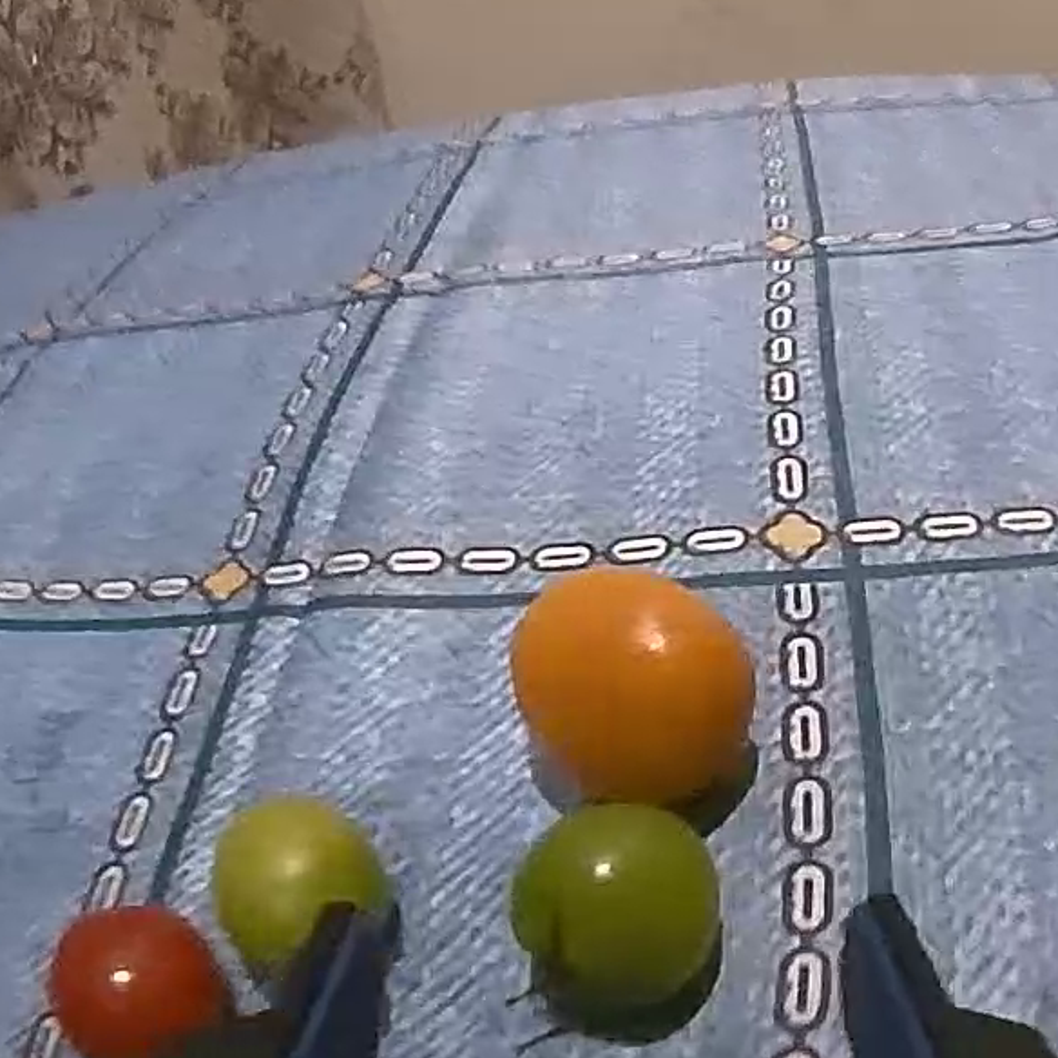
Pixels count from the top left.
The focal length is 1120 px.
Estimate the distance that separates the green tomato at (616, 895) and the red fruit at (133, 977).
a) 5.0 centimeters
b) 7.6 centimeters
b
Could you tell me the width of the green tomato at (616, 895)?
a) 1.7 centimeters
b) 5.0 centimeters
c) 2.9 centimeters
c
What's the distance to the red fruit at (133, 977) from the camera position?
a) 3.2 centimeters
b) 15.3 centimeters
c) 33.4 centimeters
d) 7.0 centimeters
b
